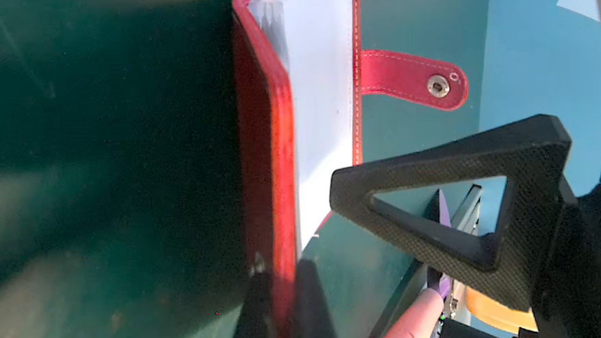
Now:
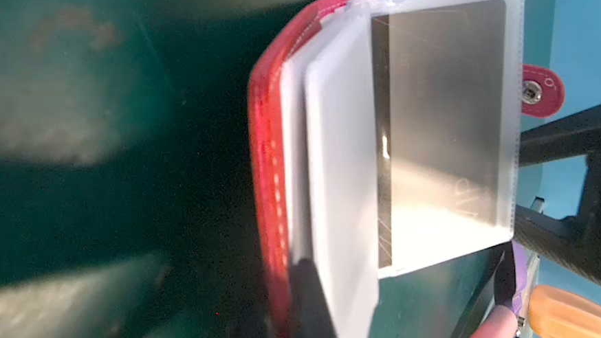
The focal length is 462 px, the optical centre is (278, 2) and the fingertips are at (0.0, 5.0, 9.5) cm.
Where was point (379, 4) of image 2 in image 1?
[275, 5]
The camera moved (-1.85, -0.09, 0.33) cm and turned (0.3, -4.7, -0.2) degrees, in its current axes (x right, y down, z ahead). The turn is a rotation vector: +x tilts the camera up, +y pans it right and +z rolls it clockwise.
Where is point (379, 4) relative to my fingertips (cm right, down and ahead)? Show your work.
In image 1: (275, 5)
Lens distortion: small
With the camera's turn undone = (275, 5) rotated by (-0.3, 4.7, 0.2) degrees = (313, 7)
Shift in x = 313 - 379 = -66 px
Pixels from centre = 313 - 278 = 35 px
Depth = (focal length * move right - pixels from centre * move ahead) / shift = (462 * (-1.85) - 35 * 0.33) / (-66) = (-854.7 - 11.55) / (-66) = -866.25 / (-66) = 13.1 cm
Right of the camera = (x - centre x) * depth / focal length = (379 - 278) * 13.1 / 462 = 2.9 cm
Down from the camera = (y - centre y) * depth / focal length = (4 - 2) * 13.1 / 462 = 0.1 cm
From the fingertips = (right, down, depth) - fingertips = (2.9, 0.1, 13.1) - (0.0, 5.0, 9.5) = (2.9, -4.9, 3.6) cm
Would the fingertips close on that exact spot? no
